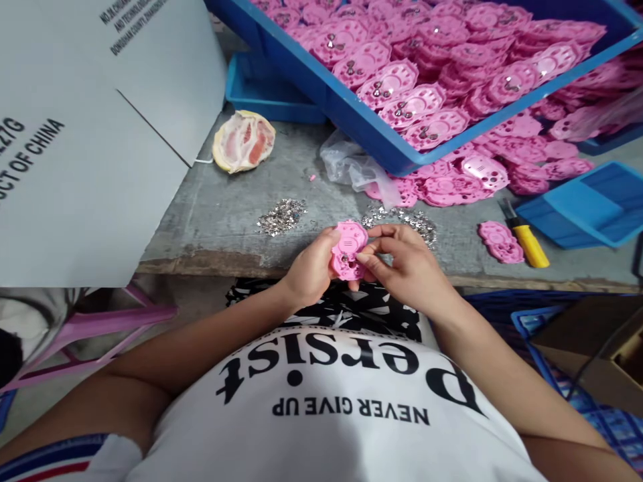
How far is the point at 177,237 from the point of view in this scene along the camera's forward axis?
1.081 ft

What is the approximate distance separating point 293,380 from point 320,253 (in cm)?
13.5

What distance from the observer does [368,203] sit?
0.382 meters

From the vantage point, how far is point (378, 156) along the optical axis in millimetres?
370

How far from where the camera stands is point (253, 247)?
1.098ft

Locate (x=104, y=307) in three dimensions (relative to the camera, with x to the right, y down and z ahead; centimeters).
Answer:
(-97.0, 39.3, 88.4)

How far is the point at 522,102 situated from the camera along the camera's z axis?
0.303 meters

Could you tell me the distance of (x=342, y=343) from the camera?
0.195 metres

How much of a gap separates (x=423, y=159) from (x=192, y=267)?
1.293 ft

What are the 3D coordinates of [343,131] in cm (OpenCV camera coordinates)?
(3.8, -25.6, 37.4)

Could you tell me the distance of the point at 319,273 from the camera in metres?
0.213

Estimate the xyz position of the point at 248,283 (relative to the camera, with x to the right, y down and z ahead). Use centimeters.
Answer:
(-14.9, 11.4, 42.1)

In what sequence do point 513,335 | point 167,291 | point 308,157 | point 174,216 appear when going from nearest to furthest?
point 174,216, point 308,157, point 513,335, point 167,291

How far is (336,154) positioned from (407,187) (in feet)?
0.483

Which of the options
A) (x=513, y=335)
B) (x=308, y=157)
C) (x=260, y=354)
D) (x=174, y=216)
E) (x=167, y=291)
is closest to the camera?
(x=260, y=354)

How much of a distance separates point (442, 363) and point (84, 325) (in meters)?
0.893

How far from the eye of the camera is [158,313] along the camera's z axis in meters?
0.833

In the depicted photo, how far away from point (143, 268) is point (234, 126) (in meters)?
0.349

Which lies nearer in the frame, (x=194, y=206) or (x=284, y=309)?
(x=284, y=309)

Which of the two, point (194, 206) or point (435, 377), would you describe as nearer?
point (435, 377)

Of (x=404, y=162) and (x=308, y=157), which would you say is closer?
(x=404, y=162)

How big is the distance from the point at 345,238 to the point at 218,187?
0.866 ft

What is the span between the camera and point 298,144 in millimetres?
419
